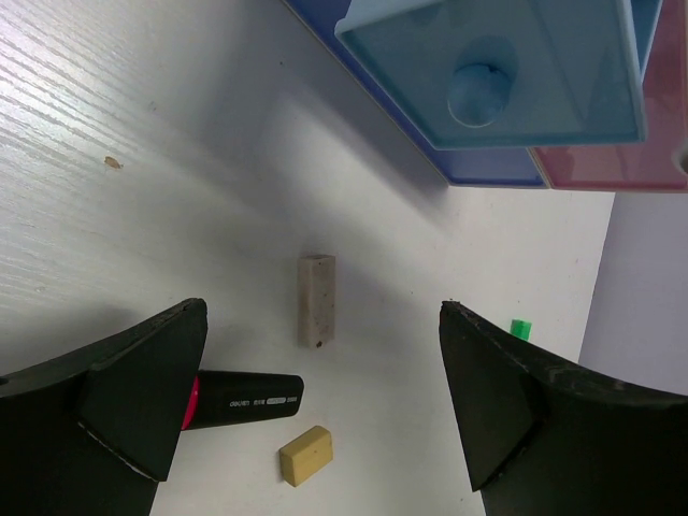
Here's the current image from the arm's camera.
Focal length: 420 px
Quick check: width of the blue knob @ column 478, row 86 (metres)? Approx. 0.018 metres.
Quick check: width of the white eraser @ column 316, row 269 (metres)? Approx. 0.022 metres.
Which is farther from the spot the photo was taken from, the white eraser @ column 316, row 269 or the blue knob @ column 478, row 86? The white eraser.
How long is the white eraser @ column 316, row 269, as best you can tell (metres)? Approx. 0.054 metres.
